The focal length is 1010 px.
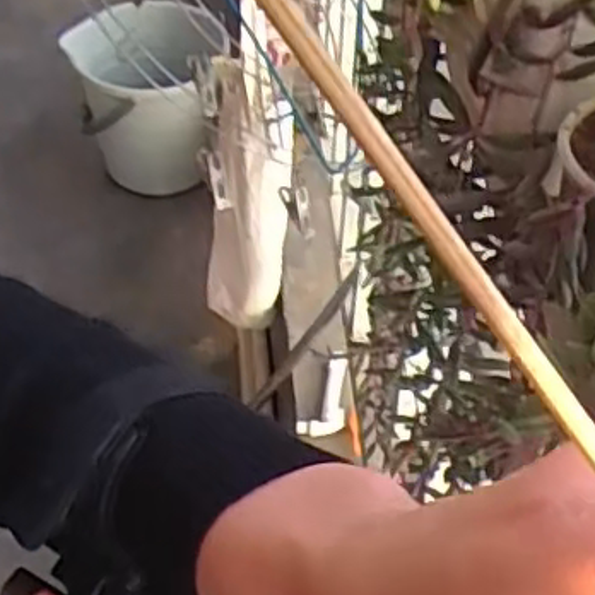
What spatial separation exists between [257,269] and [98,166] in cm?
63.9

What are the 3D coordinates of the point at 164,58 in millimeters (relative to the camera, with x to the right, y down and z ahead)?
(-220, -396, 1709)

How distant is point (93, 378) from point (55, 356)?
0.72 inches

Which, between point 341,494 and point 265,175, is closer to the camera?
point 341,494

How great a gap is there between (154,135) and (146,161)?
0.080 metres

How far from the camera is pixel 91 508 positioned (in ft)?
0.914

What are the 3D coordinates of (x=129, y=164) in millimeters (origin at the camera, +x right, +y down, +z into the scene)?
(-301, -237, 1834)

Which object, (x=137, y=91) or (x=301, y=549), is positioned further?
(x=137, y=91)

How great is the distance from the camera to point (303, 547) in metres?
0.221

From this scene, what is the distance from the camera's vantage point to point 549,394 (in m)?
0.137

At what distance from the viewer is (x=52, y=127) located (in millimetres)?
1920

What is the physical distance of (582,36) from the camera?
1.310 feet

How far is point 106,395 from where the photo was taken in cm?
28.5

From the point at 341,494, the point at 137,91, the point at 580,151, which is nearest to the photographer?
the point at 341,494

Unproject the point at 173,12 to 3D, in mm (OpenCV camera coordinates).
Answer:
(-208, -478, 1732)

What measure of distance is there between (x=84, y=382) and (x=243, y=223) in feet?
3.462

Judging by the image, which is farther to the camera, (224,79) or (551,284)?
(224,79)

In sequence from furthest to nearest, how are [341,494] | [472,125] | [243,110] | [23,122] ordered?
[23,122]
[243,110]
[472,125]
[341,494]

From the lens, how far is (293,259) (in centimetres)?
148.6

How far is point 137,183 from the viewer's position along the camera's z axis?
6.086ft

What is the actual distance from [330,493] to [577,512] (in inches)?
3.41

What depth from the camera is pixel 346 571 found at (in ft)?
0.687

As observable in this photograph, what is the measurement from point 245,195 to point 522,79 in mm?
913
